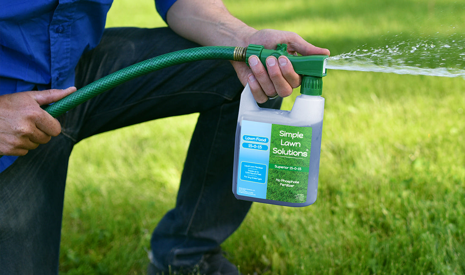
Can I get the width of the sprayer nozzle?
(A) 1.9 cm
(B) 4.1 cm
(B)
Can I get the width of the hose-end sprayer at [280, 137]?
(A) 7.9 cm
(B) 13.8 cm
(C) 41.4 cm
(D) 23.9 cm
(B)
Can I get the width of the green garden hose at [143, 71]?
(A) 3.1 cm
(B) 1.9 cm
(C) 5.0 cm
(B)
what depth is the sprayer nozzle at
(A) 173.2 cm
(B) 50.5 cm
(C) 93.6 cm
(D) 27.3 cm
(C)
What's the end-to-end length of the sprayer nozzle?
(A) 6.0 cm
(B) 26.8 cm
(C) 12.7 cm
(C)
